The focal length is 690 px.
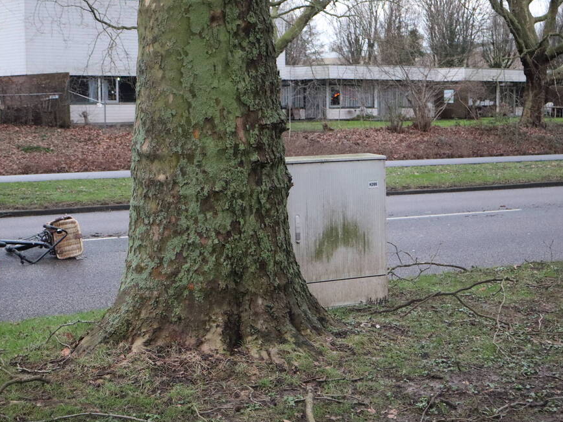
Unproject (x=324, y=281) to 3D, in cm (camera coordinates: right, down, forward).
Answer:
(34, 57, 554)

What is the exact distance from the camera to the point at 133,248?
170 inches

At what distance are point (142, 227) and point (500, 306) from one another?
275cm

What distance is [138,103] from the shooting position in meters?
4.35

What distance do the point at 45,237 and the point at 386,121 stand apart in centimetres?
2621

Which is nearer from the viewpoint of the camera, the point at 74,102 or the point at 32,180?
the point at 32,180

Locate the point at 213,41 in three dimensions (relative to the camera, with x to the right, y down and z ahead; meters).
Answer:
(-0.42, -1.04, 4.19)

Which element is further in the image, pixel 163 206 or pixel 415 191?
pixel 415 191

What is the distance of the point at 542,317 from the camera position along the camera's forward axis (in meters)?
5.26

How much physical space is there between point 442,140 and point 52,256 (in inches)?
727

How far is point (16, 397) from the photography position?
3783mm

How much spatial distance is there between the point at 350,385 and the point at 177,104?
1967 mm

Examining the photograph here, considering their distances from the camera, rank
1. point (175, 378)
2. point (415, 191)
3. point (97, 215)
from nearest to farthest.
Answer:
1. point (175, 378)
2. point (97, 215)
3. point (415, 191)

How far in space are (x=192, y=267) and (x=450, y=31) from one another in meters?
58.9

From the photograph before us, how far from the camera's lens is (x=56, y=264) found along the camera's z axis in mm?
8728

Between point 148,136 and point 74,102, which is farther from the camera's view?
point 74,102

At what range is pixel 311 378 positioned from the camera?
4.00 metres

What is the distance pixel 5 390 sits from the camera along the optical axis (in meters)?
3.87

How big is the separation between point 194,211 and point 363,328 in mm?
1569

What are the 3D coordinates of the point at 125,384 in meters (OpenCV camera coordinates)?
(-0.89, 0.98, 3.86)

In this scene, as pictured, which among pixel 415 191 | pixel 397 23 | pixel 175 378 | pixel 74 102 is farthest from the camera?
pixel 397 23

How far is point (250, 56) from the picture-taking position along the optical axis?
4.26 m

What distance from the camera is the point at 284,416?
358 cm
